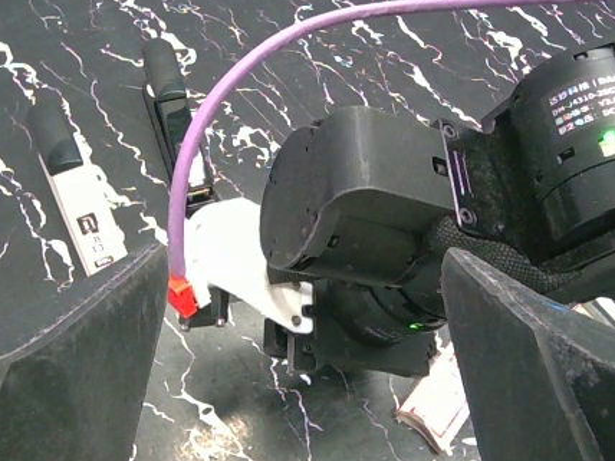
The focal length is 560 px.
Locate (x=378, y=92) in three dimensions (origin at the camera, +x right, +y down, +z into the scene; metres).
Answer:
(0.070, -0.136, 0.547)

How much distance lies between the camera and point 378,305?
0.275 m

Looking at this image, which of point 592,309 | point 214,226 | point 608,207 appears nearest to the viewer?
point 608,207

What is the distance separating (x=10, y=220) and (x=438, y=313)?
0.346m

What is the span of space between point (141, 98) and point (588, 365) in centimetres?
49.7

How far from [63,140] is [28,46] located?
0.566ft

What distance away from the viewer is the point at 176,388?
1.299 feet

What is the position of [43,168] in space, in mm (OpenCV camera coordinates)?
(-220, -52, 466)

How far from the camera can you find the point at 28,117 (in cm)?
46.2

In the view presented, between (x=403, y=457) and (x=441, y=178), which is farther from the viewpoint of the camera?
(x=403, y=457)

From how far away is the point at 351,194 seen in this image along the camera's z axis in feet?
0.609

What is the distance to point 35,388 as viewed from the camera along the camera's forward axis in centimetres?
8.0

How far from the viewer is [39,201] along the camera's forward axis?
1.480 ft

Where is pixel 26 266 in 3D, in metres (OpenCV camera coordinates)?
(-0.211, 0.027, 0.425)

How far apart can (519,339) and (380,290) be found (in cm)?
17.1

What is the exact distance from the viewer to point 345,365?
302 mm

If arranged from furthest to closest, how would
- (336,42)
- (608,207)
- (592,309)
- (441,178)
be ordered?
(336,42) → (592,309) → (441,178) → (608,207)

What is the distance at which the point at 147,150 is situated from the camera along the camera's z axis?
486 millimetres

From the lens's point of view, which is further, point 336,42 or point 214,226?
point 336,42

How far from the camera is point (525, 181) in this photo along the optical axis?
0.211m

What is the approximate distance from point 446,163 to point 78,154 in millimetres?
305

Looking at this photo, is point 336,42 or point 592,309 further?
point 336,42

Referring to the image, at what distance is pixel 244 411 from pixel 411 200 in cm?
25.5
